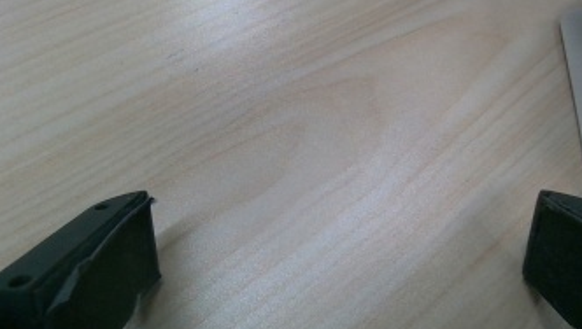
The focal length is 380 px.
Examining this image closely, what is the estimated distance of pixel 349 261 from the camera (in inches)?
3.96

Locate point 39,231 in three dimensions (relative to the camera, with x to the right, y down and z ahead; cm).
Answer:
(-7.0, 1.9, 10.7)

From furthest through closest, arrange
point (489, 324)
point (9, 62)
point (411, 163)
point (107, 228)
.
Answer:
point (9, 62) → point (411, 163) → point (489, 324) → point (107, 228)

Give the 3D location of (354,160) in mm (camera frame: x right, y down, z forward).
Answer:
(20, -1, 115)

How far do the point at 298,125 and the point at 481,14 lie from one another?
86 millimetres

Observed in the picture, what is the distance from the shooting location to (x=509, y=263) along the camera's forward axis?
0.099 m

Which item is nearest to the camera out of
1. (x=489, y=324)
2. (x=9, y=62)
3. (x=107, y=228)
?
(x=107, y=228)

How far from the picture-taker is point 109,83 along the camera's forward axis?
5.19 inches

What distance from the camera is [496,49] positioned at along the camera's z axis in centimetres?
13.5

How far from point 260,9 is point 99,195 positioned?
89 millimetres

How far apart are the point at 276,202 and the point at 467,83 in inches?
3.04

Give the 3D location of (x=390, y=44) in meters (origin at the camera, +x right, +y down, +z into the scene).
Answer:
(0.036, -0.043, 0.138)

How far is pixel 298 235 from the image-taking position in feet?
0.342

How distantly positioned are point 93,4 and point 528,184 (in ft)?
0.546

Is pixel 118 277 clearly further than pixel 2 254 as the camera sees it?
No

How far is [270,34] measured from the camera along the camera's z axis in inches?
5.57

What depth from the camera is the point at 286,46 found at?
0.453 ft

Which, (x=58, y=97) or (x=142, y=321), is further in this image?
(x=58, y=97)

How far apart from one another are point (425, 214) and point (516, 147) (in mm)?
39

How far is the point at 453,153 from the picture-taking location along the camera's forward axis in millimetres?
116

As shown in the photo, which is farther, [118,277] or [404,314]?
[404,314]

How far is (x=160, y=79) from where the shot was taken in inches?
5.21

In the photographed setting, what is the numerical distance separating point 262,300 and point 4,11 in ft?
0.486
